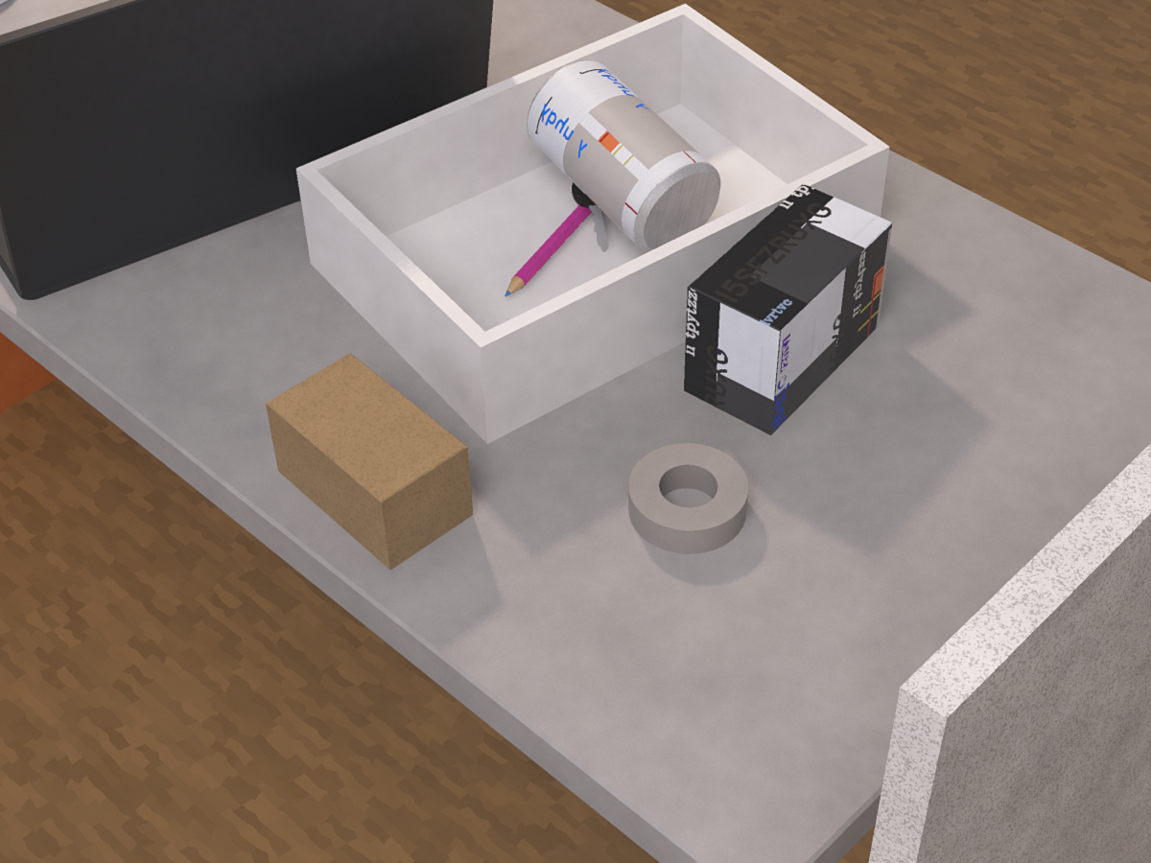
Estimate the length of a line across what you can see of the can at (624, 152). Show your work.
Real size ~ 6.5 cm
Endpoints: (585, 193), (660, 117)
Apparent size = sqrt((660 - 585)**2 + (193 - 117)**2) = 107 px
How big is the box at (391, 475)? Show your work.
Real size ~ 11.7 cm
Endpoints: (292, 387), (451, 529)
Apparent size = sqrt((451 - 292)**2 + (529 - 387)**2) = 213 px
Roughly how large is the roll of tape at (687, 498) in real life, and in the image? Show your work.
Real size ~ 6.4 cm
Endpoints: (628, 498), (747, 498)
Apparent size = 747 - 628 = 119 px
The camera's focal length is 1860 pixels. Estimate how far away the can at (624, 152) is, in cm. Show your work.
Distance = focal length * real size / apparent size = 1860 * 6.5 / 107 = 113.0 cm
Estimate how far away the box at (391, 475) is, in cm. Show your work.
Distance = focal length * real size / apparent size = 1860 * 11.7 / 213 = 102.2 cm
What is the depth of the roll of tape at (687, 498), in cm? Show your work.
Distance = focal length * real size / apparent size = 1860 * 6.4 / 119 = 100.0 cm
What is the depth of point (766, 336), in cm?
101.6
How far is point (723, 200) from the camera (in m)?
1.21
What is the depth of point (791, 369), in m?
1.05
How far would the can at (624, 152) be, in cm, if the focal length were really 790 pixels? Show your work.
Distance = focal length * real size / apparent size = 790 * 6.5 / 107 = 48.0 cm
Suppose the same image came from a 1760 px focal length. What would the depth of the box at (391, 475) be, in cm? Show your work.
Distance = focal length * real size / apparent size = 1760 * 11.7 / 213 = 96.7 cm
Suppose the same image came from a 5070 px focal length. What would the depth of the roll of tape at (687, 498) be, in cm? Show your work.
Distance = focal length * real size / apparent size = 5070 * 6.4 / 119 = 272.7 cm
